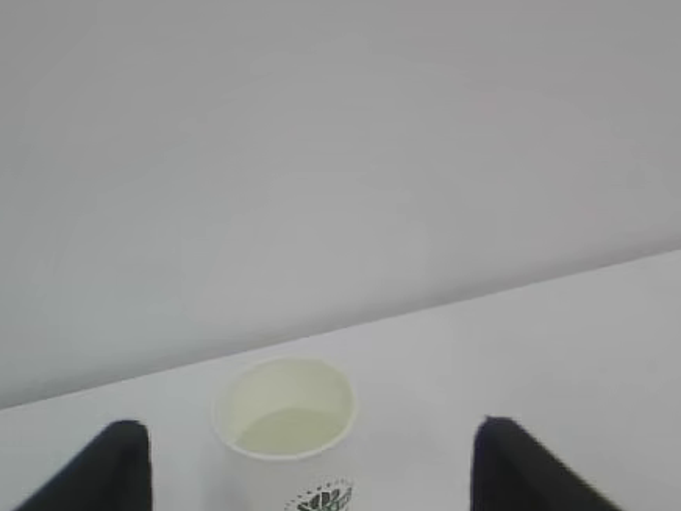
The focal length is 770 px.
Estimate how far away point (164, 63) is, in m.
0.52
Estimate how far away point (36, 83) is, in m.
0.51
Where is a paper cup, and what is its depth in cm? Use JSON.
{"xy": [285, 418], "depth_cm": 47.5}
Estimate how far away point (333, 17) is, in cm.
53.1
